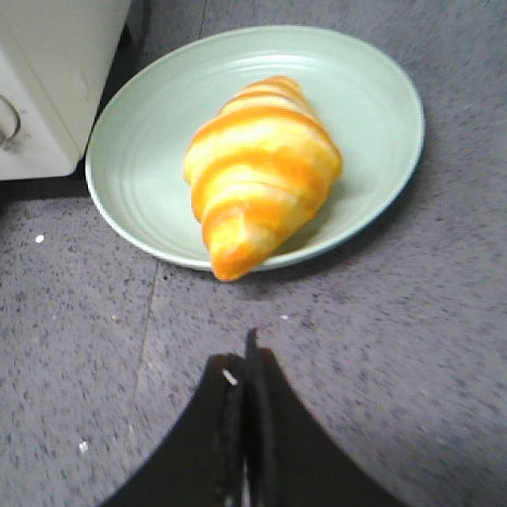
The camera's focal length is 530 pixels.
Input: Report the horizontal and vertical correction that brings the gripper in line with the pale green plate located at x=367, y=102. (in centimeters) Digits only. Count right and down as positive.
Output: [7.8, -3.9]
Input: what's the forward distance to the pale green plate located at x=367, y=102 from the fingertips along the approach axis
(in centimeters) Digits only.
Output: 24.3
